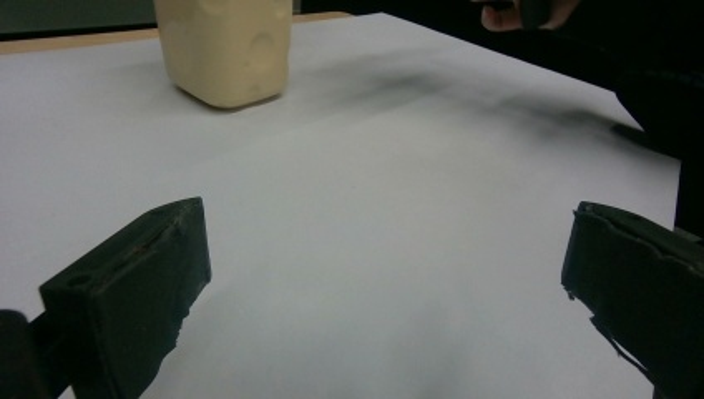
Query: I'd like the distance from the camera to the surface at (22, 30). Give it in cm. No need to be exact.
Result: 130 cm
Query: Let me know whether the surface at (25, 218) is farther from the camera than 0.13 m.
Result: yes
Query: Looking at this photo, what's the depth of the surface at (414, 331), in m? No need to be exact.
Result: 0.16 m
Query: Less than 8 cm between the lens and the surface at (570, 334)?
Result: no
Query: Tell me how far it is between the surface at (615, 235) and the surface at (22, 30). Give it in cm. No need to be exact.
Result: 185 cm
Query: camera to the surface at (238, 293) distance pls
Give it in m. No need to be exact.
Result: 0.17 m
